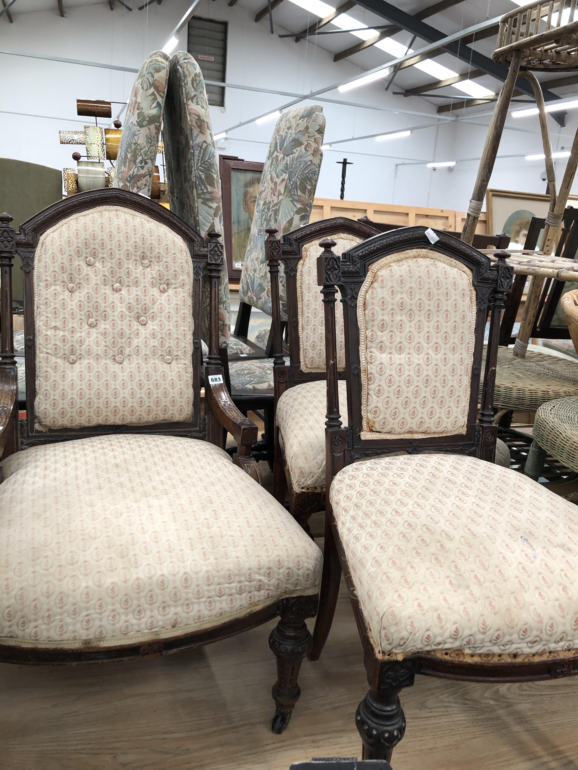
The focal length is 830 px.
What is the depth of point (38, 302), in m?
1.453
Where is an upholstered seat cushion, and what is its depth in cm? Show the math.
Position in the image: (311, 433)
Edges: (279, 428), (508, 458)
Size in the image = √((508 - 279)² + (458 - 428)²) = 231 px
Real size ≈ 45.4 cm
Distance from the camera = focal length · real size / size in the image = 830 · 45.4 / 231 = 163.1 cm
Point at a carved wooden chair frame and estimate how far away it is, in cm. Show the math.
Position in the image: (293, 371)
Edges: (300, 523), (304, 226)
Size in the image = √((304 - 300)² + (523 - 226)²) = 297 px
Real size ≈ 65.9 cm
Distance from the camera = focal length · real size / size in the image = 830 · 65.9 / 297 = 184.2 cm
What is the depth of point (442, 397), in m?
1.454
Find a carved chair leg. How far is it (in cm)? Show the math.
Position in the image: (327, 594)
Edges: (317, 659), (330, 525)
Size in the image = √((330 - 317)² + (659 - 525)²) = 135 px
Real size ≈ 23.0 cm
Distance from the camera = focal length · real size / size in the image = 830 · 23.0 / 135 = 141.4 cm
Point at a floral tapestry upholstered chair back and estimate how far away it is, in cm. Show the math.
Position in the image: (195, 169)
Edges: (179, 51), (220, 346)
Size in the image = √((220 - 179)² + (346 - 51)²) = 298 px
Real size ≈ 60.0 cm
Distance from the camera = focal length · real size / size in the image = 830 · 60.0 / 298 = 167.1 cm
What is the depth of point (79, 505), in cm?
125.3
